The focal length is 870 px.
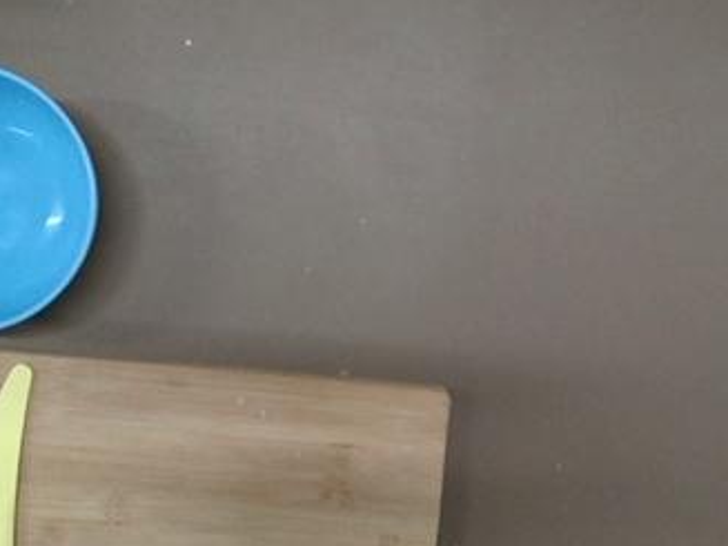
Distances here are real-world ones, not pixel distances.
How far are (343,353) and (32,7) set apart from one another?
0.259m

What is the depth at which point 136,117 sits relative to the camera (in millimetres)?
481

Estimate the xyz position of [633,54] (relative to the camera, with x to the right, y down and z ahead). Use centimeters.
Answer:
(15.3, -12.4, 49.1)

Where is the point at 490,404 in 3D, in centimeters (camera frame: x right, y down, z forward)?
(7.3, 7.5, 49.6)

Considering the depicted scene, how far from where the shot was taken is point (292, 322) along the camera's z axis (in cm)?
48.9

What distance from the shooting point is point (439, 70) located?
487 mm

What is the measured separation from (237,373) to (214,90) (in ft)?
0.518

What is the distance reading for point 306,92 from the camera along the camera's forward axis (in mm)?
484

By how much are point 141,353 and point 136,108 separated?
0.450 ft

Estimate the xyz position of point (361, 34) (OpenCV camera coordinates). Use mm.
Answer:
(-1, -134, 484)

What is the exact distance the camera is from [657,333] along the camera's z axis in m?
0.498

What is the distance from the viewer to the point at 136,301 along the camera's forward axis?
485 millimetres

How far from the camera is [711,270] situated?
49.8 centimetres

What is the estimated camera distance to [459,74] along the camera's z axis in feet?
1.599

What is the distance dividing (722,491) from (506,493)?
128mm

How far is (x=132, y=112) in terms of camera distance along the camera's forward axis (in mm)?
481

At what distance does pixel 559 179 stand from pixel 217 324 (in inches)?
8.31

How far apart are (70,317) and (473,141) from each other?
248 mm
